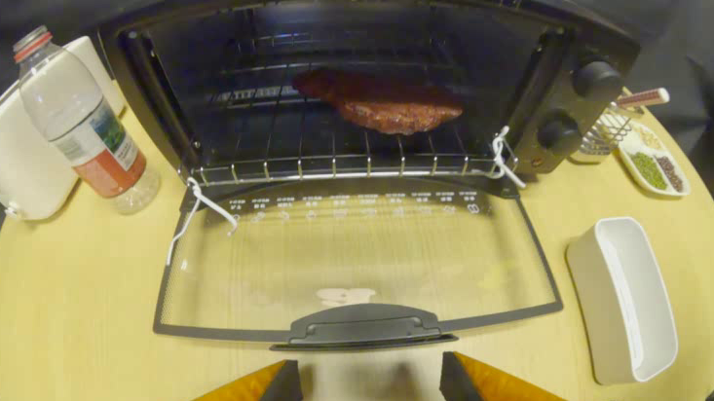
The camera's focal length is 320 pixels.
Work out how far the black electric oven located at (360, 78) is from the camera's viewpoint. I need it in cm. Number only.
24.5
What's the z-distance of pixel (589, 168) from the camera? I need it in cm. Number only.
29.2
Distance of pixel (571, 127) from camera < 7.7 centimeters? Write 1 for yes and 0 for no.
0
